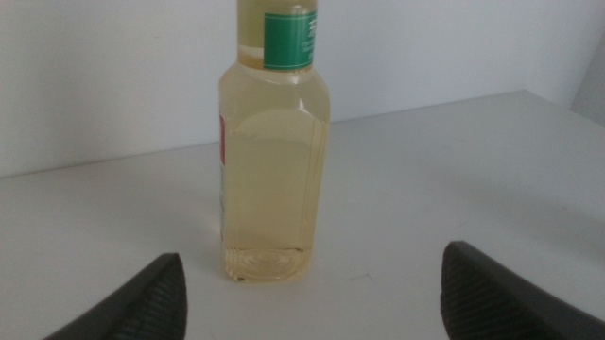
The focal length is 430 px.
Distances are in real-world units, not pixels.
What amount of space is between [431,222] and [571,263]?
0.113 meters

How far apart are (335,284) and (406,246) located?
3.03 inches

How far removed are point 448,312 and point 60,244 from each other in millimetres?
295

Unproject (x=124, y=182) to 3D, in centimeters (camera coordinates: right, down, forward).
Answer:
(-16.3, 1.0, 38.3)

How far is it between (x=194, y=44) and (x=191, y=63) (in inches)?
0.70

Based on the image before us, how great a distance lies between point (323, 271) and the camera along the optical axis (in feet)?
1.039

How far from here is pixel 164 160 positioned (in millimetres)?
420

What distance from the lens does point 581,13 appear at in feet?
1.982

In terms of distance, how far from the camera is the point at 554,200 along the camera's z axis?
428 mm

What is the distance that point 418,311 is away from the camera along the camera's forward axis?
294mm

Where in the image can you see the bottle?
[274,179]

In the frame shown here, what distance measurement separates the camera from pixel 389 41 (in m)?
0.476

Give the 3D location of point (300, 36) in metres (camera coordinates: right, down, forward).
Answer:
(-0.004, -0.070, 0.220)

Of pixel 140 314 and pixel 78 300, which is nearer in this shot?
pixel 140 314

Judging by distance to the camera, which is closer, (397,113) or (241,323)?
(241,323)

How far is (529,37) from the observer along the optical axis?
0.580 meters

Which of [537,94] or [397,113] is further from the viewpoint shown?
[537,94]

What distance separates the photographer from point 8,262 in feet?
0.967
